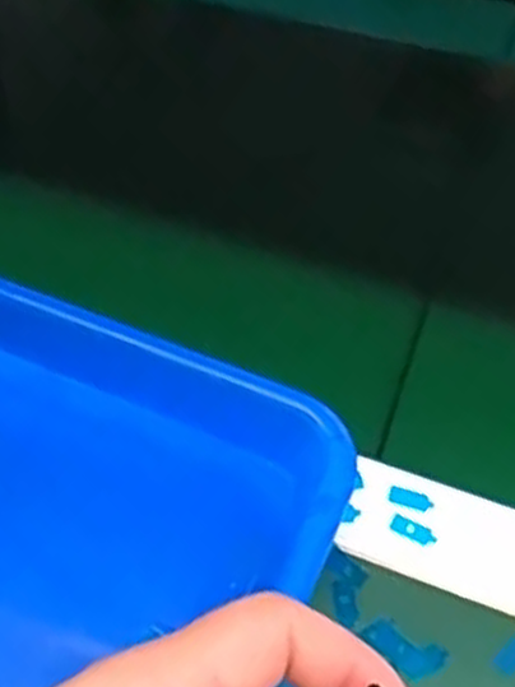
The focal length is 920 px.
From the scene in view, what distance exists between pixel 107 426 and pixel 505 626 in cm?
16.4

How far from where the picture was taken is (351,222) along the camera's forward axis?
966mm

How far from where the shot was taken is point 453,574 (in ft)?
1.15

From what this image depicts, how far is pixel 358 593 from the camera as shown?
34.4 cm

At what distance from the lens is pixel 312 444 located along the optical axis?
0.34m

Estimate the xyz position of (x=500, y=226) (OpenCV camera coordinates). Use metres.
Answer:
(0.244, -0.120, 0.947)

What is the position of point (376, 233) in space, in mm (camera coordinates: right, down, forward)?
(123, -116, 967)

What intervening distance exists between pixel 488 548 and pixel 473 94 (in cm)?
65.2

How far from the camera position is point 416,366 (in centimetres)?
41.2

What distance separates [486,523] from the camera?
362 mm

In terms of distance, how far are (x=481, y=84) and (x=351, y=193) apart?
0.542ft

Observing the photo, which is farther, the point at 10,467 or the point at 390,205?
the point at 390,205

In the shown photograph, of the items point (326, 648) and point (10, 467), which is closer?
point (326, 648)

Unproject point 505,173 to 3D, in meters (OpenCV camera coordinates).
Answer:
(0.248, -0.172, 0.938)

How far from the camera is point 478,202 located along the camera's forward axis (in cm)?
95.1

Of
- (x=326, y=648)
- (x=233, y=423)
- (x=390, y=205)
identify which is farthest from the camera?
(x=390, y=205)

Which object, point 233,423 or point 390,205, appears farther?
point 390,205

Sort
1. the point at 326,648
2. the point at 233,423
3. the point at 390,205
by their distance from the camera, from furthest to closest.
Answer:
1. the point at 390,205
2. the point at 233,423
3. the point at 326,648

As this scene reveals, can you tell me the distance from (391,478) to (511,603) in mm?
60

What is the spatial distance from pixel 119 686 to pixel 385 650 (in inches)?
6.18

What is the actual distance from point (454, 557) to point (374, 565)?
1.15 inches

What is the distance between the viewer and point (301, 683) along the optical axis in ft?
0.73

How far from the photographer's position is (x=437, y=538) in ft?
1.17
